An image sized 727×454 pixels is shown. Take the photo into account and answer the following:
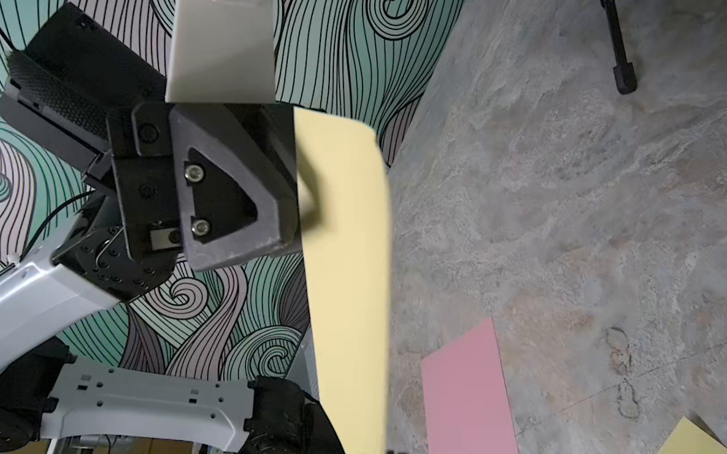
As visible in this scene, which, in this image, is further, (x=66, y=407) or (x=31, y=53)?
(x=66, y=407)

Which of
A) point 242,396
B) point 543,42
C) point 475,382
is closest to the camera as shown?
point 475,382

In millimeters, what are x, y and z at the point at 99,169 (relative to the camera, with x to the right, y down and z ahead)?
(-157, -32, 251)

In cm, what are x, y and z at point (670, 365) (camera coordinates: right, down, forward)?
(18.3, 7.7, 23.9)

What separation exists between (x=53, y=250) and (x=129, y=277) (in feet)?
0.175

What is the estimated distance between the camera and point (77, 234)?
29.0 centimetres

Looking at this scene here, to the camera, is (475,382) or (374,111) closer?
(475,382)

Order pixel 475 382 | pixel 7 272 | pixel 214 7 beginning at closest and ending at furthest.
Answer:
pixel 214 7, pixel 7 272, pixel 475 382

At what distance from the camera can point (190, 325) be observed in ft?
2.658

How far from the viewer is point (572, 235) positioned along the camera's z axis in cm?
32.8

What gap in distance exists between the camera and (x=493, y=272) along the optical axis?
0.402 m

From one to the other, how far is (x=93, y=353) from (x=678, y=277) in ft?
2.967

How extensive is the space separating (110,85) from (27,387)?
315 millimetres

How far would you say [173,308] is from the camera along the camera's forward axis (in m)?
0.787

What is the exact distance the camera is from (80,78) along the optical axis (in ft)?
0.790

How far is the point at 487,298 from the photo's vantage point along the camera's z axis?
0.398 m

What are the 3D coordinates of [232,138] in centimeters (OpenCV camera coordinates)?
(-5.2, -3.3, 16.9)

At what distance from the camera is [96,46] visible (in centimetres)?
25.0

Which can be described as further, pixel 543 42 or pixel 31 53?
pixel 543 42

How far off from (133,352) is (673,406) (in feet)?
2.817

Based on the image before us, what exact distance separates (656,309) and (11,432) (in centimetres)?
53.0

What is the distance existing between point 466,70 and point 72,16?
1.463 ft

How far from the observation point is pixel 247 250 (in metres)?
0.163
